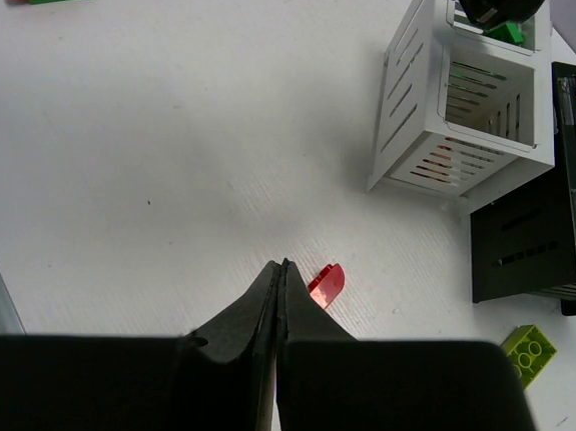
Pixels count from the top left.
- Let me know the depth of the surface at (350, 326). Reply in plain English.
- In camera coordinates, the surface at (350, 326) has a depth of 35.8 cm.
- What depth would a depth sensor at the camera report for the surface at (498, 306)? Reply in plain English.
- The camera is separated from the surface at (498, 306) by 38.3 cm.
- Depth estimate for the surface at (103, 228), please. Reply in plain English.
- From the look of it, the surface at (103, 228) is 35.8 cm from the camera.
